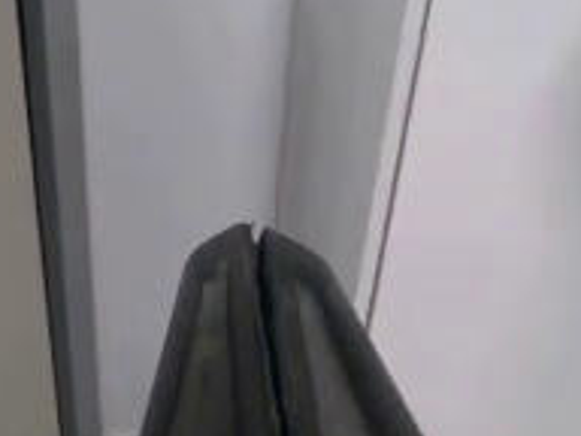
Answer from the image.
less depth (the point at (464, 4) vs the point at (137, 255)):
The point at (464, 4).
depth reading for the point at (361, 255):
54.1 centimetres.
distance camera to the point at (410, 213):
52.6 centimetres.
